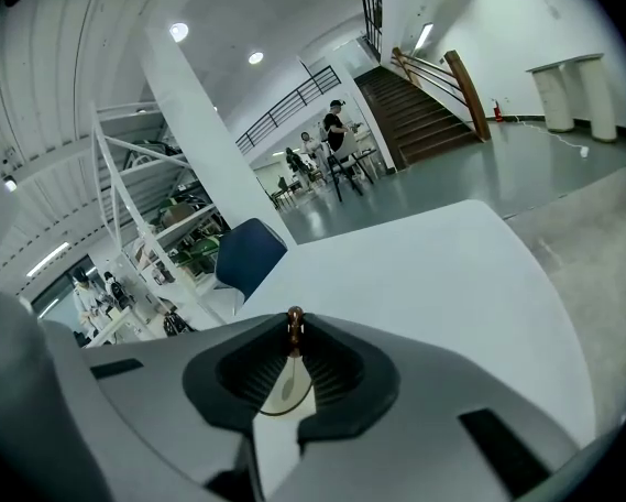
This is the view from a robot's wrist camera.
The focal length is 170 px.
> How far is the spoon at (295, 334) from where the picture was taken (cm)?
10.2 cm
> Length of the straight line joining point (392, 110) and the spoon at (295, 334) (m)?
4.091 m
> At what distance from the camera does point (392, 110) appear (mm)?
2530 mm
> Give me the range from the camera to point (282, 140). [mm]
5753 mm
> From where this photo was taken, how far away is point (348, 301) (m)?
0.301 m
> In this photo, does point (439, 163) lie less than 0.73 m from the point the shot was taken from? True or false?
false
